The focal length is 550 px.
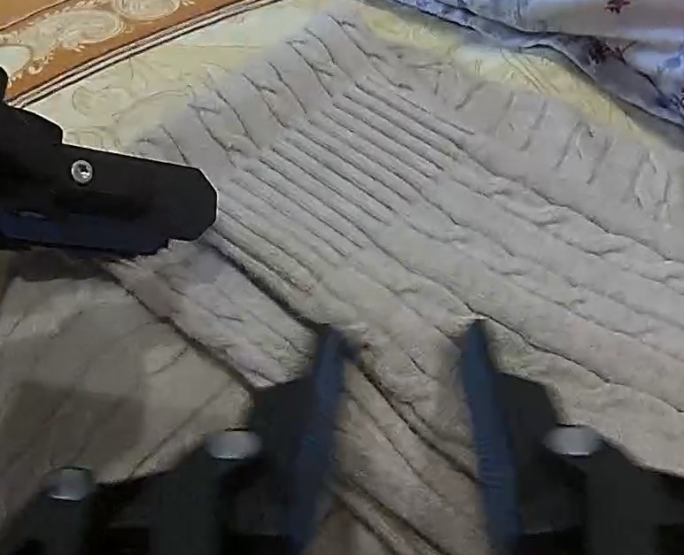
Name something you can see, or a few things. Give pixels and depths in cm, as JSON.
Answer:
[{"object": "sweater", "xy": [537, 229], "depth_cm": 16.7}]

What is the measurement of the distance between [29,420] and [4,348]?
0.02 meters

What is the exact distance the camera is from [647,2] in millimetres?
175

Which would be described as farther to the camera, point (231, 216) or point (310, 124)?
point (310, 124)

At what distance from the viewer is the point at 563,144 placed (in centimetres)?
18.9

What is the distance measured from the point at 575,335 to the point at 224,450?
0.336 ft

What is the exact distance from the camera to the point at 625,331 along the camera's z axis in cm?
14.3

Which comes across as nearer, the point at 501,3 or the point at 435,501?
the point at 435,501

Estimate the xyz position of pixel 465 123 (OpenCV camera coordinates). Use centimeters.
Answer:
(4.5, -5.6, 19.2)

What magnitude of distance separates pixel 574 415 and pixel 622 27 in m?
0.17

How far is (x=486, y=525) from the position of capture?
0.12 metres

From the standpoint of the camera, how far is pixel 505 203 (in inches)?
6.80

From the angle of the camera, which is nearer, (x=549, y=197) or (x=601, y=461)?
(x=601, y=461)

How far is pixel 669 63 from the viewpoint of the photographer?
18.5 cm

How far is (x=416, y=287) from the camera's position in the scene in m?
0.15

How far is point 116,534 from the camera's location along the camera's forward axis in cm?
7.4

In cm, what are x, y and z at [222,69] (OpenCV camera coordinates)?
(-5.6, -9.2, 23.2)

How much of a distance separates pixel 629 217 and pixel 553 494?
12.8cm
